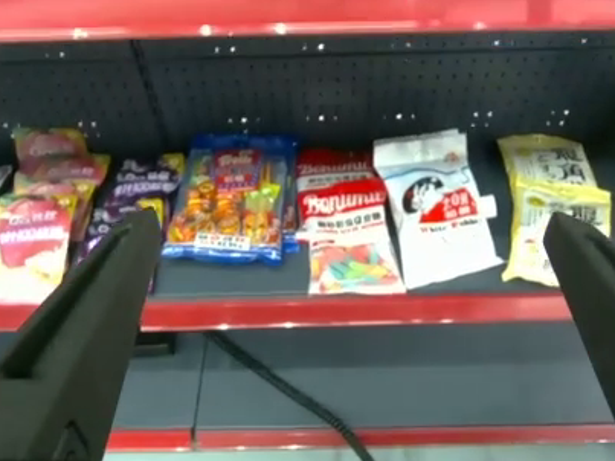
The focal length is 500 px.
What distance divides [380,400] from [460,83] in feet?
1.951

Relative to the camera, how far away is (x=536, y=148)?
79.0 centimetres

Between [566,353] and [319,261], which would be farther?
[566,353]

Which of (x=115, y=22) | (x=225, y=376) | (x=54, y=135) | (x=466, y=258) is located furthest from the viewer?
(x=225, y=376)

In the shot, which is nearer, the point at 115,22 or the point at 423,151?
the point at 115,22

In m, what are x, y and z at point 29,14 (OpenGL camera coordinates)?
(-0.187, 0.145, -0.348)

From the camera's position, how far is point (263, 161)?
765mm

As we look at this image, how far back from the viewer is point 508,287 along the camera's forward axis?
650 millimetres

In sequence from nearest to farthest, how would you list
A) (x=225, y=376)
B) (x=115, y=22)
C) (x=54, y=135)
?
(x=115, y=22)
(x=54, y=135)
(x=225, y=376)

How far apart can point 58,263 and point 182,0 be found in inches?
18.53

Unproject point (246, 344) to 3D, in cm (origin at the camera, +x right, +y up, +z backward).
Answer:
(-12.7, -23.7, -103.6)

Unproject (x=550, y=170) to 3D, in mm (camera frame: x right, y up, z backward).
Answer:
(368, 91, -759)

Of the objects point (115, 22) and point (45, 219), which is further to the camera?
point (45, 219)

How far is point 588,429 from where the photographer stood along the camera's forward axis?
92.5 centimetres

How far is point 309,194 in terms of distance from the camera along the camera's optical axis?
715mm

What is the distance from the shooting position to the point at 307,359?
1.014 meters

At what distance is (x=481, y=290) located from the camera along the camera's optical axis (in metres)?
0.650

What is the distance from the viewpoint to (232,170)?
753mm

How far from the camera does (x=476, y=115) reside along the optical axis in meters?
0.793

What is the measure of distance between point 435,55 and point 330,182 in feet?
0.763

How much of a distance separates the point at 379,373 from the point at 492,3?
30.98 inches

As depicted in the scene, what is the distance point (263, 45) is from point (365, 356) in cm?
62.3

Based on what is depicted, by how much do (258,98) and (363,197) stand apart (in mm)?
226
